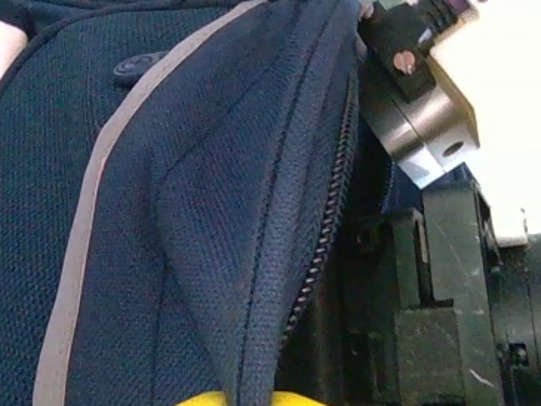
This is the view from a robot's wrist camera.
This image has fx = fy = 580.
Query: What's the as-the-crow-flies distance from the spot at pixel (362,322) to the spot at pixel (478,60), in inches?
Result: 2.6
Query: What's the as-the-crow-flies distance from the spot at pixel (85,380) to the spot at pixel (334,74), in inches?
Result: 3.4
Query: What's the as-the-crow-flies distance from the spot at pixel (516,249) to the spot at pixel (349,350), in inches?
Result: 1.7
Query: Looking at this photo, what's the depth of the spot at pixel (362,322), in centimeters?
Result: 13.7
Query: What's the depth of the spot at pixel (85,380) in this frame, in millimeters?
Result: 130
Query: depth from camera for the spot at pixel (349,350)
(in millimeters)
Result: 136
